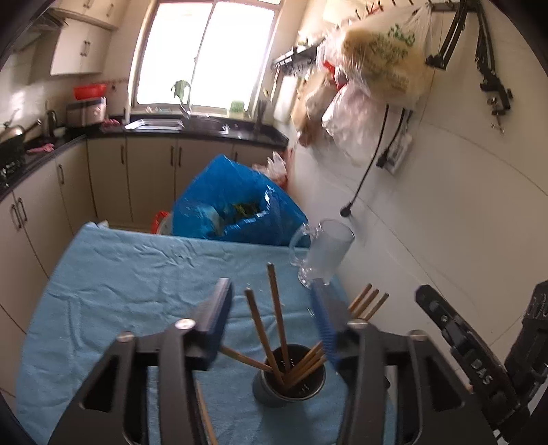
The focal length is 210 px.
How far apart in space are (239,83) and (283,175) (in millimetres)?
1077

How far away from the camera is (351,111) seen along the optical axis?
1.682 feet

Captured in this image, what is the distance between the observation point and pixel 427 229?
379 millimetres

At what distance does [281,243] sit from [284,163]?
2.101 ft

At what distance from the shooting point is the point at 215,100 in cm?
156.4

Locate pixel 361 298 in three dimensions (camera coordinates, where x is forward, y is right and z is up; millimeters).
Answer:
(234, 110, -86)

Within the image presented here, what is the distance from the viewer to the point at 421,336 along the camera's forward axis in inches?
2.66

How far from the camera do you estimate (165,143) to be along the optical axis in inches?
44.68

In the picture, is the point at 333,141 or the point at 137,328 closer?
the point at 137,328

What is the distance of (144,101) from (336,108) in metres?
1.823

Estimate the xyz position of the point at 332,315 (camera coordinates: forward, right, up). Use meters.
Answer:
(0.086, 0.027, -0.038)

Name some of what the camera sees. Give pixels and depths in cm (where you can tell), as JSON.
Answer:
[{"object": "dangling black cable", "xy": [362, 178]}, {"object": "dark metal utensil cup", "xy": [289, 380], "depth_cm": 23.0}, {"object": "blue cloth", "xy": [136, 274], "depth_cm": 36.9}, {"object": "white tiled wall", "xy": [445, 205], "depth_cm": 33.4}, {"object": "clear glass mug", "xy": [322, 253]}, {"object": "blue plastic bag", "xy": [236, 202], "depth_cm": 77.2}]

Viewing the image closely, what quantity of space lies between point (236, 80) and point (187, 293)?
71.39 inches

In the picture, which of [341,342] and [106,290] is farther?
[106,290]

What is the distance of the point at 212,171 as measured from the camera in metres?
0.665

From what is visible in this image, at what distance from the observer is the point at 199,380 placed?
0.815 feet

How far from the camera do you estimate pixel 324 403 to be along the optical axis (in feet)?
0.833

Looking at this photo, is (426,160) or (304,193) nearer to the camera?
(426,160)
